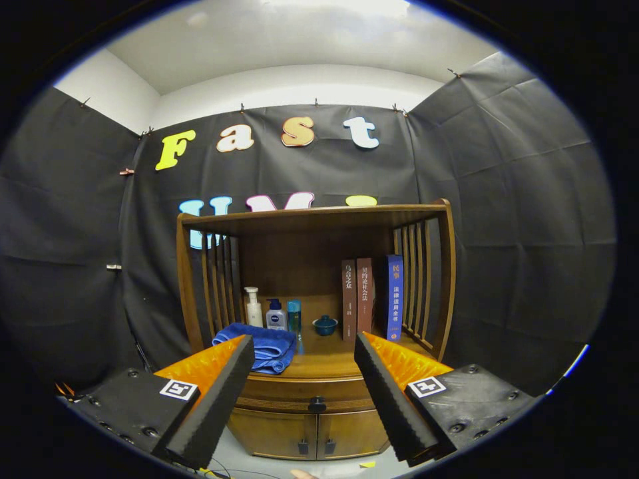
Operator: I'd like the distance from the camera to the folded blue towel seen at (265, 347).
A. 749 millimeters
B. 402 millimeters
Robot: B. 402 millimeters
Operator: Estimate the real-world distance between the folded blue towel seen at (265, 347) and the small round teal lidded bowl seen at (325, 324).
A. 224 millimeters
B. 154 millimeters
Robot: A. 224 millimeters
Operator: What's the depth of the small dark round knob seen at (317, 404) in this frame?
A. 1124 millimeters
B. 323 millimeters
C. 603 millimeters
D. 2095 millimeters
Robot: B. 323 millimeters
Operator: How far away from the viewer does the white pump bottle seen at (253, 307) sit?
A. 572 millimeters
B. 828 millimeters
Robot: A. 572 millimeters
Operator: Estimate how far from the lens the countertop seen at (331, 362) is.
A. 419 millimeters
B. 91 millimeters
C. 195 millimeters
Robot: A. 419 millimeters
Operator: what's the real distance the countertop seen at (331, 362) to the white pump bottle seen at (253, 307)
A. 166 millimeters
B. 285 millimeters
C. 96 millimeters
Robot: B. 285 millimeters
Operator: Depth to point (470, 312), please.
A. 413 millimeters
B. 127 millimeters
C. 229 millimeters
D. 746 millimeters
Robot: D. 746 millimeters
